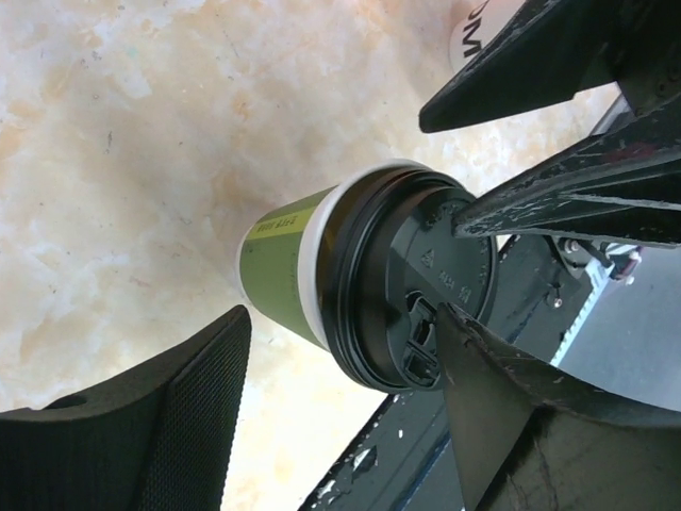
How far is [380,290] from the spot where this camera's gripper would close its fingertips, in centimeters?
1.6

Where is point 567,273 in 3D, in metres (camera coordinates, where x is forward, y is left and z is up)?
(0.430, -0.214, -0.017)

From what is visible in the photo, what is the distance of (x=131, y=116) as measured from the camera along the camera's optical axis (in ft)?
0.748

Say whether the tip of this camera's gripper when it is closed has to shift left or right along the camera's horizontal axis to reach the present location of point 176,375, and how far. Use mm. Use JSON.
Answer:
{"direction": "left", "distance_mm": 32}

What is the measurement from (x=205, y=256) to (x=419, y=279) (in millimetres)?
133

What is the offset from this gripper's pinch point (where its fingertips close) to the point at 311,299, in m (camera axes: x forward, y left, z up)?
(0.022, 0.012, 0.003)

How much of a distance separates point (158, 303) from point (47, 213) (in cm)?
6.6

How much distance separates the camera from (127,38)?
226 millimetres

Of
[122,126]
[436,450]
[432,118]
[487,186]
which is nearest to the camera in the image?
[432,118]

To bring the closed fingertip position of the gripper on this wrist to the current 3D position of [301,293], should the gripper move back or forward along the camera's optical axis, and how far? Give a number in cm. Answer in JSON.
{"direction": "forward", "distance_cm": 2.6}

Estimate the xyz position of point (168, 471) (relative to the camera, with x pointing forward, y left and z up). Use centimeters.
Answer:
(7.9, 3.0, -3.7)

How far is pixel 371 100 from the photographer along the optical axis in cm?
30.9

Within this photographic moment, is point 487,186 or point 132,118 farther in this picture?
point 487,186

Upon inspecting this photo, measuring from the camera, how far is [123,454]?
0.206ft

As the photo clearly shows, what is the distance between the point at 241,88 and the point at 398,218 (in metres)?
0.149

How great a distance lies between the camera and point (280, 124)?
0.894ft

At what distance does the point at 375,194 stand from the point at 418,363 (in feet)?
0.208

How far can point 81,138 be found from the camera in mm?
216

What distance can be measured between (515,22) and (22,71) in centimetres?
20.6

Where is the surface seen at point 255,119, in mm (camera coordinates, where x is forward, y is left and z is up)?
(264, 49, 78)

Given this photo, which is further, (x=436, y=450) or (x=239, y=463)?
(x=436, y=450)

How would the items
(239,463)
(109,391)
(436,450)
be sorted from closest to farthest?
1. (109,391)
2. (239,463)
3. (436,450)

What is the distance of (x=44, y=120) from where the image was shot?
0.208m

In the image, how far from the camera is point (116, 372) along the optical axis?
0.226 metres

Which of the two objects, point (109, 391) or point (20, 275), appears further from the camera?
point (20, 275)

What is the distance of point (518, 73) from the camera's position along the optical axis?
0.161 metres

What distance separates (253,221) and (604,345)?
1.306 ft
